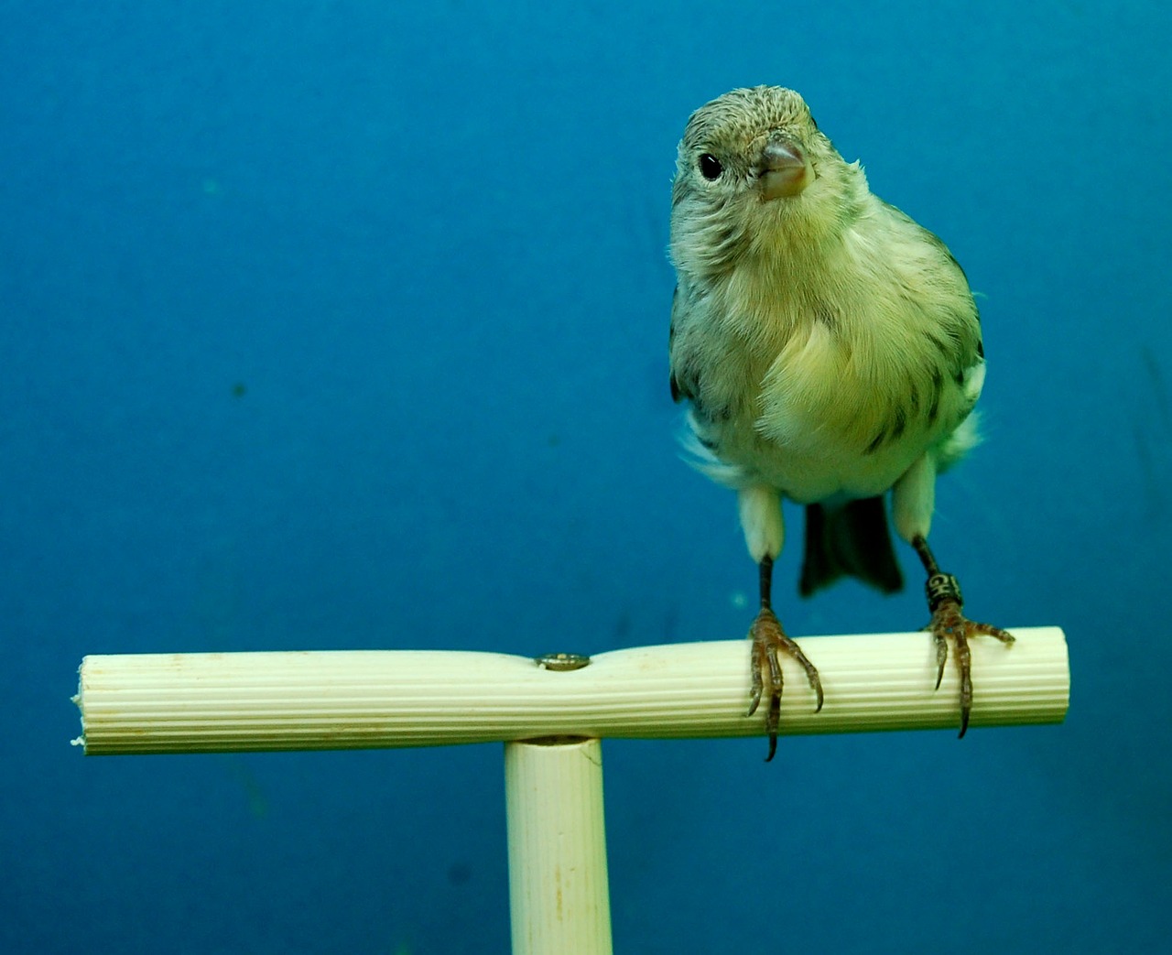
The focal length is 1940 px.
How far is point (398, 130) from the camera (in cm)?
34.3
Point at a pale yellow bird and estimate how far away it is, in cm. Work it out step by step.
Location: (820, 363)
Endpoints: (754, 92), (961, 733)
Span in pixels = sqrt((961 - 754)^2 + (733 - 92)^2) = 674 px
True span: about 9.6 cm
Depth = focal length * true span / span in pixels = 1940 * 9.6 / 674 = 27.6 cm
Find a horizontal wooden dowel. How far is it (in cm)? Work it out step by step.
Location: (545, 698)
Endpoints: (81, 704), (1066, 683)
Span in pixels = sqrt((1066 - 81)^2 + (704 - 683)^2) = 985 px
True span: about 12.3 cm
Depth = focal length * true span / span in pixels = 1940 * 12.3 / 985 = 24.2 cm
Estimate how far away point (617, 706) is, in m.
0.244
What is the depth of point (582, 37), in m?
0.344
